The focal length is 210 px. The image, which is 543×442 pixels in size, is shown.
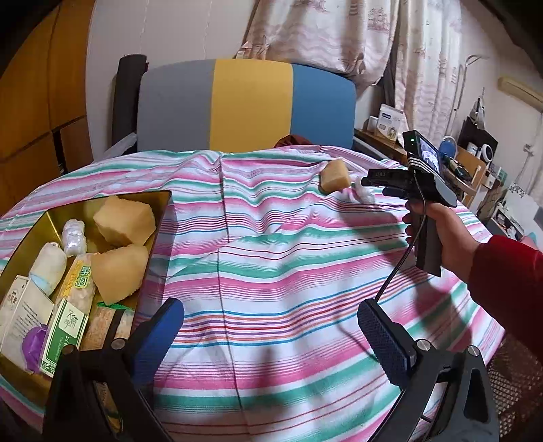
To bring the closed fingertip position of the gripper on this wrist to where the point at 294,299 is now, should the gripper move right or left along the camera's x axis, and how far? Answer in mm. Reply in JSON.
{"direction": "right", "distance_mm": 26}

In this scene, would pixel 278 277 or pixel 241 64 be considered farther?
pixel 241 64

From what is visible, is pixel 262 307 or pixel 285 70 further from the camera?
pixel 285 70

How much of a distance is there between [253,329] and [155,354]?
11.3 centimetres

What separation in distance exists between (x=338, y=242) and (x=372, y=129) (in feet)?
4.36

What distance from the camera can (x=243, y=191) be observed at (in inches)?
14.20

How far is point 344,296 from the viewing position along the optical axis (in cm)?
21.2

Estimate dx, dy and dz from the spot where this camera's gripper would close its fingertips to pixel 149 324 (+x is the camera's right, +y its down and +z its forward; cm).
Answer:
(-5.5, 0.4, -5.3)

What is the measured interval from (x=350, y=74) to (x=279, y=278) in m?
1.22

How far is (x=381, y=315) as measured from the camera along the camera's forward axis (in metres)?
0.09

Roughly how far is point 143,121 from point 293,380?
109.9 centimetres

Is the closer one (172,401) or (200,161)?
(172,401)

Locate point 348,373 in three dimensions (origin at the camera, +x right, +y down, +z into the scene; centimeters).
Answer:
(7.0, 12.0, 14.7)

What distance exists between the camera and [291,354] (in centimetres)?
16.4

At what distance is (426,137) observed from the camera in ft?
3.78

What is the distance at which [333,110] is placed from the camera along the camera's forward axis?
897 millimetres

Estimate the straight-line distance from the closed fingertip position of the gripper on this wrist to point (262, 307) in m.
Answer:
0.07

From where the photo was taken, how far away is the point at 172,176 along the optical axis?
353 mm

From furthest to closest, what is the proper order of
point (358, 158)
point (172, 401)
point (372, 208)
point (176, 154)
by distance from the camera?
point (358, 158)
point (176, 154)
point (372, 208)
point (172, 401)

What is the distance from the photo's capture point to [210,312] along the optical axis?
0.17 m

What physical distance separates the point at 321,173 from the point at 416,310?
314mm

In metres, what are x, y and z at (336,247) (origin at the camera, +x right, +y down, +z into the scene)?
(0.091, 0.013, 0.275)

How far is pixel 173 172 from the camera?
1.257 ft

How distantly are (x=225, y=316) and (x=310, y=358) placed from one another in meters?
0.08

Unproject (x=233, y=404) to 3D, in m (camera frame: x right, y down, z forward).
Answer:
(-0.027, 0.126, 0.119)

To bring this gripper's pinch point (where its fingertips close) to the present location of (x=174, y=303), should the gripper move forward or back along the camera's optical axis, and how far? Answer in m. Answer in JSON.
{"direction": "back", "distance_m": 0.032}

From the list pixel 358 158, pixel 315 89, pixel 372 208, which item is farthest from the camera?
pixel 315 89
